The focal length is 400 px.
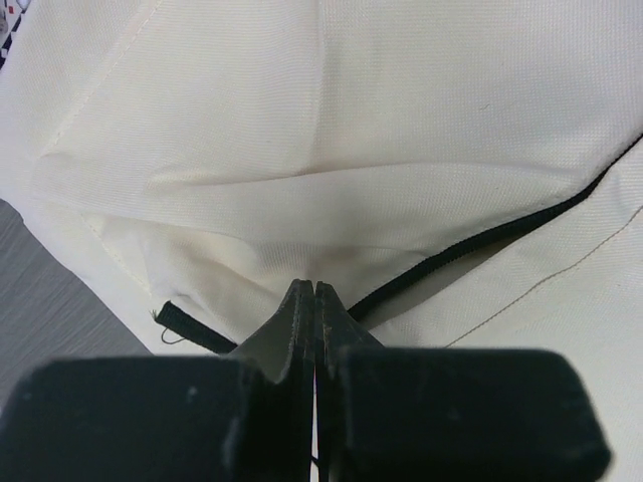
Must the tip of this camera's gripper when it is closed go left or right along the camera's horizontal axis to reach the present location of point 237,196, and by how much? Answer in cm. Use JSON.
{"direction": "left", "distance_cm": 2.8}

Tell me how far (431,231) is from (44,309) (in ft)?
1.248

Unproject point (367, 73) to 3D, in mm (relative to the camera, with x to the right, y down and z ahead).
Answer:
(14, -54, 124)

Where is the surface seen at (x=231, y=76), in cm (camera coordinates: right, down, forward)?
(-3.3, -6.0, 14.2)

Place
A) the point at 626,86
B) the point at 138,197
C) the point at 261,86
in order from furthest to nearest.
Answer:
the point at 138,197
the point at 261,86
the point at 626,86

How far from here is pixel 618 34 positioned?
0.107m

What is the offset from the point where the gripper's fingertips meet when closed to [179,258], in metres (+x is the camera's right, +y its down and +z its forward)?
(-0.055, -0.012, 0.011)

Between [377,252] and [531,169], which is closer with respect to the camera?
[531,169]

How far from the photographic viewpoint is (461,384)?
0.033 metres

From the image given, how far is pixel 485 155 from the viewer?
0.398 feet

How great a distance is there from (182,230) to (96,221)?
0.163 feet

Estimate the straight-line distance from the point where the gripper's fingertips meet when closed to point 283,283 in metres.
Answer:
0.013

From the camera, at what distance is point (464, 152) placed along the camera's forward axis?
0.404 ft

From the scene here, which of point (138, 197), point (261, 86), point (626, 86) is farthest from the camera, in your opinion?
point (138, 197)

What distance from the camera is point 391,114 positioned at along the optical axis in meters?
0.126

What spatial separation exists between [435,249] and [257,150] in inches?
2.83

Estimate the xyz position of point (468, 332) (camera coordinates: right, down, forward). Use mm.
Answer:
(52, 32, 141)

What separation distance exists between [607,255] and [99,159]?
19.7 cm

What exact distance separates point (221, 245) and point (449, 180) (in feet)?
0.288

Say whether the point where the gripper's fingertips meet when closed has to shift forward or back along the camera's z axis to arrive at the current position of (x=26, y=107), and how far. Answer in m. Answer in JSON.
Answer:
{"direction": "forward", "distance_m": 0.028}

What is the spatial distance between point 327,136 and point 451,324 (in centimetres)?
8.0

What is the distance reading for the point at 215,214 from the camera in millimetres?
148

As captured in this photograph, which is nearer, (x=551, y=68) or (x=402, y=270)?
(x=551, y=68)

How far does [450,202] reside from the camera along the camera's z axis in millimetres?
124

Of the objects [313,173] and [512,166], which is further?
[313,173]

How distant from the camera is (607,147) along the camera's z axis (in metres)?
0.109

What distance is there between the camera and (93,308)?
0.337 metres
